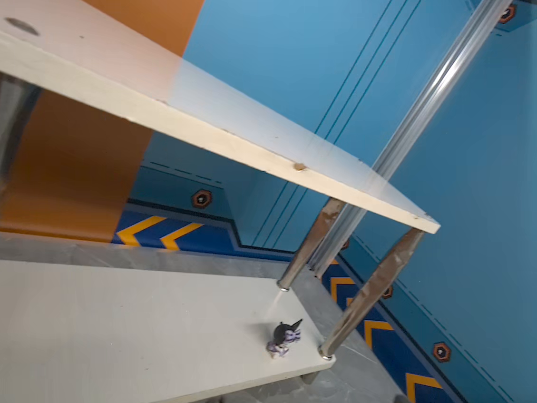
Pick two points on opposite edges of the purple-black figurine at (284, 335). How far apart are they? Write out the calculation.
Real size: about 6.6 cm
Edges: (269, 352), (300, 319)
Apparent size = sqrt((300 - 269)^2 + (352 - 319)^2) = 45 px
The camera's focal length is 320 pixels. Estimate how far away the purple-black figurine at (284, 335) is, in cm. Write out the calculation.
Depth = focal length * real size / apparent size = 320 * 6.6 / 45 = 46.9 cm
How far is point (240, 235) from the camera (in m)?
0.794
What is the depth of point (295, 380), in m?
0.573
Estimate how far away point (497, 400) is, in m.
0.678
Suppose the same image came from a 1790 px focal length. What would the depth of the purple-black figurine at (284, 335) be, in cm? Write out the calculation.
Depth = focal length * real size / apparent size = 1790 * 6.6 / 45 = 262.5 cm
